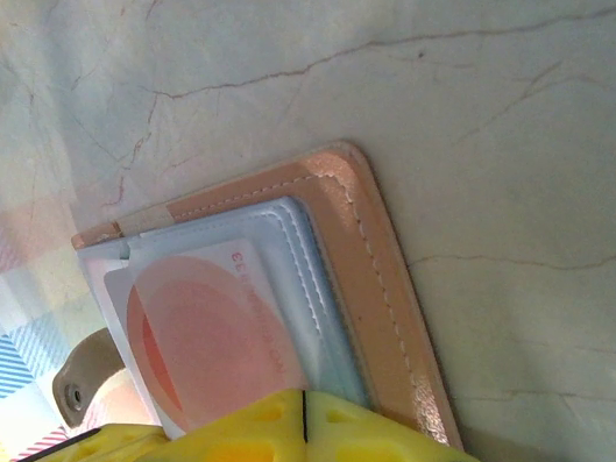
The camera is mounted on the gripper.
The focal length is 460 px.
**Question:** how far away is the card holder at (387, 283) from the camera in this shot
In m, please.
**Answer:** 0.072 m

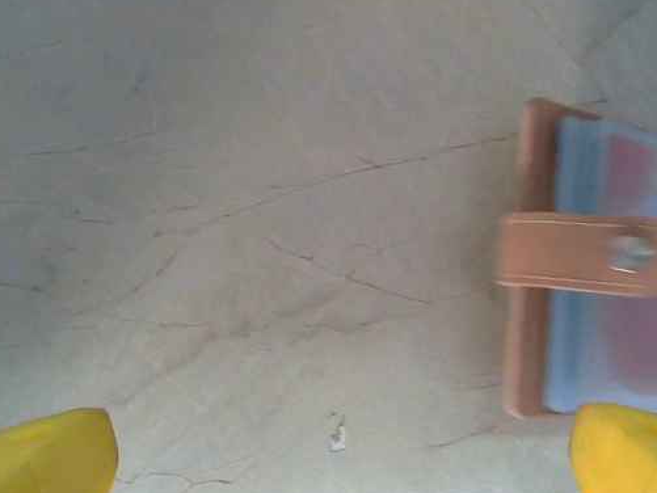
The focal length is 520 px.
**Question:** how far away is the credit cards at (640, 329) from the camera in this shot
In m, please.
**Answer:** 0.159 m

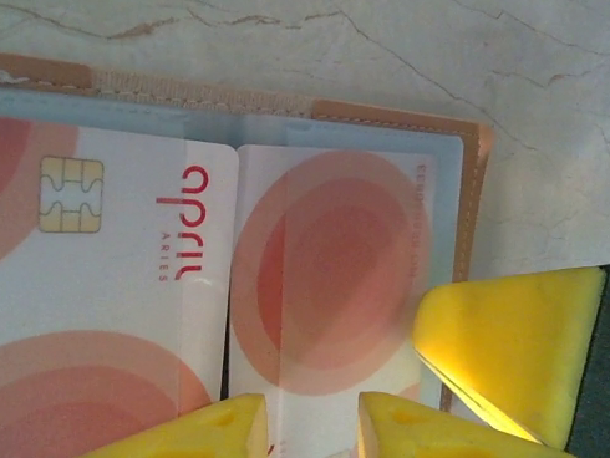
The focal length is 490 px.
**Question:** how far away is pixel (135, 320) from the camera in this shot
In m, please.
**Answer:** 0.081 m

